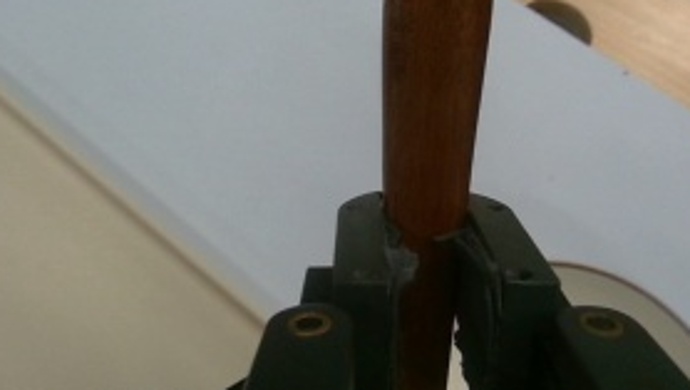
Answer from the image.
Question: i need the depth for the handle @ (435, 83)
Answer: 81 mm.

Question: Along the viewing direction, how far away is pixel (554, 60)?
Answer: 312 mm.

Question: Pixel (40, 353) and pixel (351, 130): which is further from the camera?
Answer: Pixel (351, 130).

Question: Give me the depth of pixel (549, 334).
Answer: 73 mm.

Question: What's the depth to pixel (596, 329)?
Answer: 70 mm.

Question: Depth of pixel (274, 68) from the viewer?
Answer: 310 mm.

